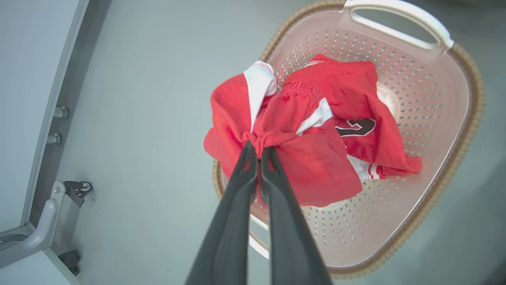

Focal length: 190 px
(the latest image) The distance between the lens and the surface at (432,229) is 0.326 m.
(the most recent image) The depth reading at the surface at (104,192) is 0.532 m.
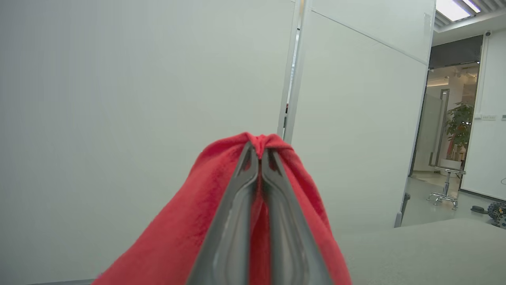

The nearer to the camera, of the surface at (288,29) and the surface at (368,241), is the surface at (368,241).
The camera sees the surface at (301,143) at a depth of 0.913 m.
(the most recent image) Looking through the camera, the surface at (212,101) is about 0.735 m away.
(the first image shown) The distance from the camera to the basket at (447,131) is 0.216 m.
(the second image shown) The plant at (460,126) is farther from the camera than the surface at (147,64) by 2.518 m.
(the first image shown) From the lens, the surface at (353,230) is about 0.275 m away.
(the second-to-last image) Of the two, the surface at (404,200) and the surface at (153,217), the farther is the surface at (153,217).
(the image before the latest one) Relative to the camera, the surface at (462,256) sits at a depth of 0.313 m.
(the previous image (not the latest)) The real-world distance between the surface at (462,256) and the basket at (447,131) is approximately 0.279 m.
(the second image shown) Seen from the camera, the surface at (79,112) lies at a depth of 0.577 m.
